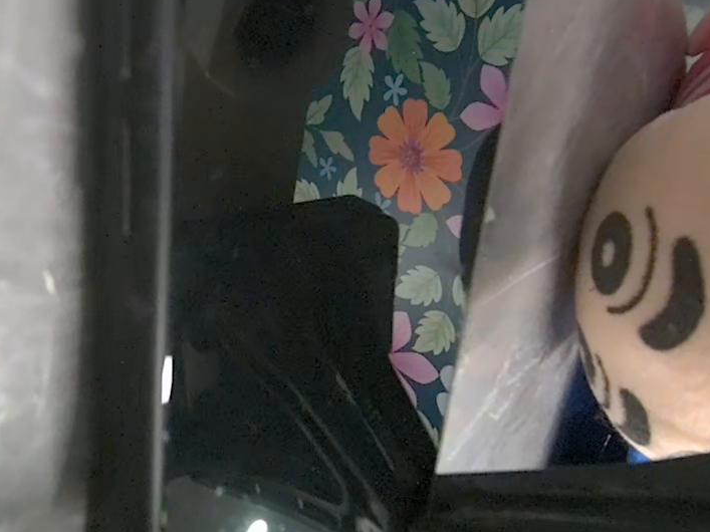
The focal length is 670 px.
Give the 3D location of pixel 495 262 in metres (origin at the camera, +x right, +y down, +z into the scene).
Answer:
(0.033, 0.000, 0.190)

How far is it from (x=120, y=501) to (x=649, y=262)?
0.178m

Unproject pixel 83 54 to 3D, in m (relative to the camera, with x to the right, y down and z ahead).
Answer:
(-0.026, -0.019, 0.061)

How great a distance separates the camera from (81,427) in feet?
0.244

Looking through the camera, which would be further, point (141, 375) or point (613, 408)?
point (613, 408)

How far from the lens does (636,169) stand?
233 mm

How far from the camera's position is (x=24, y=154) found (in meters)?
0.058

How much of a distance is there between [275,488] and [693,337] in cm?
15.0

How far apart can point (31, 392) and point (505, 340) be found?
0.563 feet

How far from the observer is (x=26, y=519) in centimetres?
7.0

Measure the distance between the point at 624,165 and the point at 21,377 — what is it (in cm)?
21.2

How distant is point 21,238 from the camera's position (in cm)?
6.0

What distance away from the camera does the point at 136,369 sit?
0.243 ft

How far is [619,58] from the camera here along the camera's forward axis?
0.756ft

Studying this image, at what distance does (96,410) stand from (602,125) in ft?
0.655

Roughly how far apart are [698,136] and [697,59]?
0.106 m

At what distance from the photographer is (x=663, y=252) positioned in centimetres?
21.4

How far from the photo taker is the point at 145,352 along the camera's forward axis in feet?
0.241

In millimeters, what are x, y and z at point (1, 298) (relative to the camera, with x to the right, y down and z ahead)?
(-35, 3, 60)
